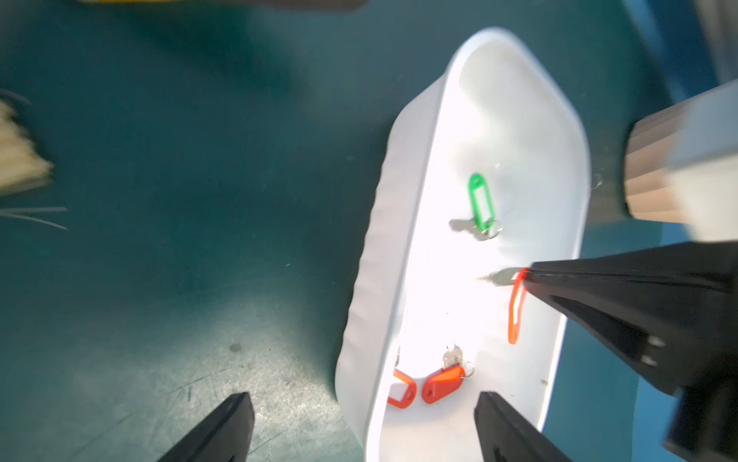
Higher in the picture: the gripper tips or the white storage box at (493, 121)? The white storage box at (493, 121).
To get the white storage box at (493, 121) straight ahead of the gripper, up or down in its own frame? Up.
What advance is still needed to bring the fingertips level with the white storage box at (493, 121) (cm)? Around 12.9 centimetres.
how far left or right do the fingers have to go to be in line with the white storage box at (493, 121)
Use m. 0.087 metres to the right.
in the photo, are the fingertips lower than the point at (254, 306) Yes.
